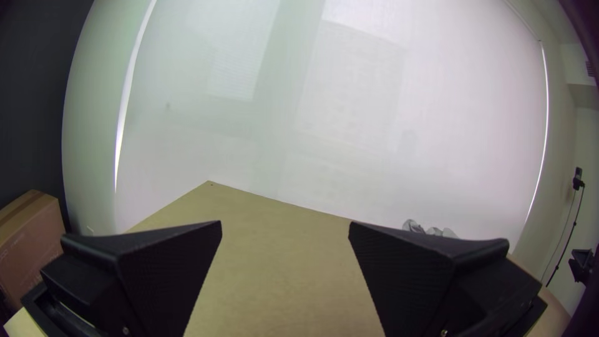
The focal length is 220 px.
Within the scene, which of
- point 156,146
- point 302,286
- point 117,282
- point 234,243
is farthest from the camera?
point 156,146

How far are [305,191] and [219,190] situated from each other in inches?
8.95

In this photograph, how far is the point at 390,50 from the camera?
1.619ft

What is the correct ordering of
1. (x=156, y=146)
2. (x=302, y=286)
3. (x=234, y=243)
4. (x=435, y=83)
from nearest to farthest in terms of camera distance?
(x=302, y=286) → (x=234, y=243) → (x=435, y=83) → (x=156, y=146)

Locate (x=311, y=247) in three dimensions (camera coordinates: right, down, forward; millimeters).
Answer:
(48, 144, 389)

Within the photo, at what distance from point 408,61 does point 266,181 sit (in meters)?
0.543

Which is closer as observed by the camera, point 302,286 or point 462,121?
point 302,286

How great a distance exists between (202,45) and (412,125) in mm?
656

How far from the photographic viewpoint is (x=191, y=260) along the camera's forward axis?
0.239 ft

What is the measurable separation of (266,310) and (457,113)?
0.729 metres

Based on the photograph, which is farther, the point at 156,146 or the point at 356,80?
the point at 156,146

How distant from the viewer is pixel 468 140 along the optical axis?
1.697 feet

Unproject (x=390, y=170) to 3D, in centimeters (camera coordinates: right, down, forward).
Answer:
(29.1, -0.3, 55.4)

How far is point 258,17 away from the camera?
1.651 feet

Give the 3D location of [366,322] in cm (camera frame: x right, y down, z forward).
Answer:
(10.6, 19.9, 21.7)

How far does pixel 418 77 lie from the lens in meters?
0.501

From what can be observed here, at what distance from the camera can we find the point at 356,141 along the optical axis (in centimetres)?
54.9

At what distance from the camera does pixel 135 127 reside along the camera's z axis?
1.937 ft

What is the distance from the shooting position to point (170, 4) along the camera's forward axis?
1.656ft

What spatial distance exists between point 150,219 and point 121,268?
359mm

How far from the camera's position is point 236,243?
343mm

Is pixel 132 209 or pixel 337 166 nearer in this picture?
pixel 337 166

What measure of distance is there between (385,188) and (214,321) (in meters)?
0.535
